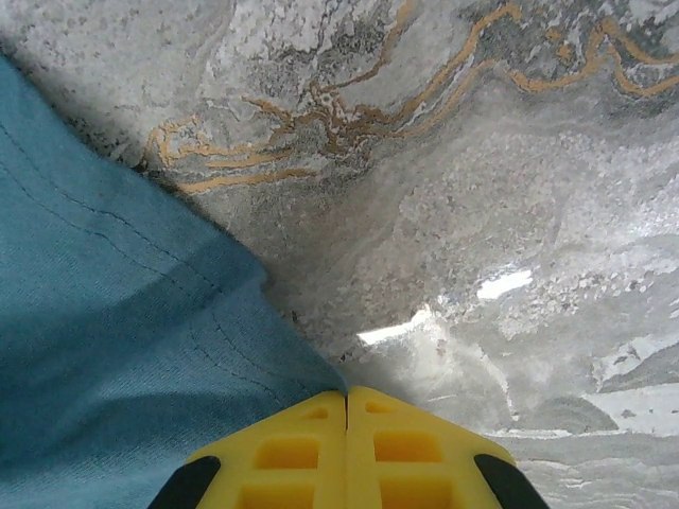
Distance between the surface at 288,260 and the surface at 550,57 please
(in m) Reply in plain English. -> Approximately 0.073 metres.
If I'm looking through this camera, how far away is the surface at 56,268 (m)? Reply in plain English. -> Roughly 0.098 metres from the viewpoint.
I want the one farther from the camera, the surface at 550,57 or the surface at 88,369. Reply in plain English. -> I'd go with the surface at 88,369.
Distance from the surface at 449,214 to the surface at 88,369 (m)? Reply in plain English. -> About 0.099 metres.
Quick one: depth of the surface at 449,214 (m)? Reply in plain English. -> Roughly 0.098 metres.
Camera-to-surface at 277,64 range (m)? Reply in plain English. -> 0.086 metres, roughly.
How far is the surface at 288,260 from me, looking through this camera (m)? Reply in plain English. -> 0.103 metres or so.
